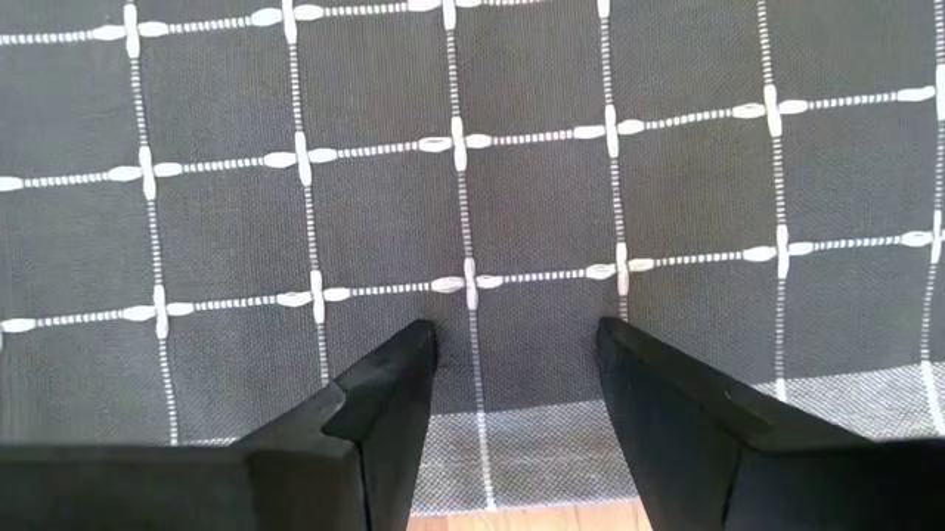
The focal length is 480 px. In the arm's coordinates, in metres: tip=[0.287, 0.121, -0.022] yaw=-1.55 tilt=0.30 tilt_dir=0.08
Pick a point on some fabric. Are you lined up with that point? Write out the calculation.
Fabric: pixel (303, 174)
Going straight down, the gripper lands at: (520, 348)
Offset right in the image ≈ -0.049 m
Offset up in the image ≈ 0.039 m
Image right, in the arm's axes = (cos(yaw), sin(yaw)) = (cos(-1.55), sin(-1.55)) = (0.021, -1.000)
Image up, in the arm's axes = (-sin(yaw), cos(yaw)) = (1.000, 0.021)
Move = offset right × image right + offset up × image up = -0.049 × (0.021, -1.000) + 0.039 × (1.000, 0.021) = (0.038, 0.050) m
New position = tip + move = (0.287, 0.121) + (0.038, 0.050) = (0.325, 0.171) m
Distance to move = √(0.038² + 0.050²) = 0.063 m
Lined up (within 0.02 m)? 0.063 ≥ 0.02, so no
